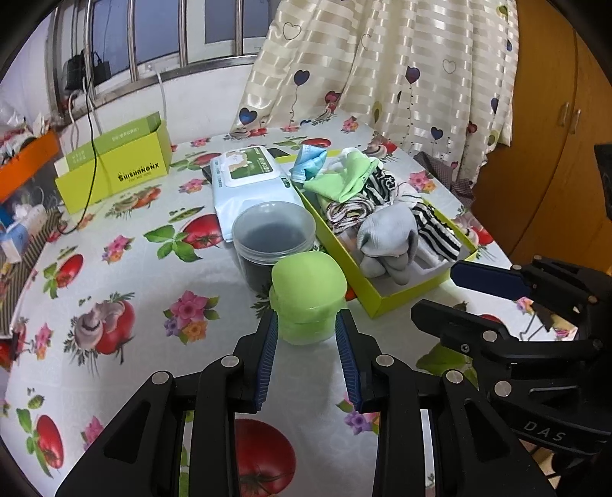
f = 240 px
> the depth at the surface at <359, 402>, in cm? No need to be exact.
7
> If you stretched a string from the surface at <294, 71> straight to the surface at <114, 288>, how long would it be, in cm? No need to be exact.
56
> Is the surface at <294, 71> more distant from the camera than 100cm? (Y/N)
N
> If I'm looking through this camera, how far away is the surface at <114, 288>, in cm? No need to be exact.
21
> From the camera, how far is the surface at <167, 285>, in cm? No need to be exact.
22
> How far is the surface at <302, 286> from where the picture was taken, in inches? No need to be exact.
6
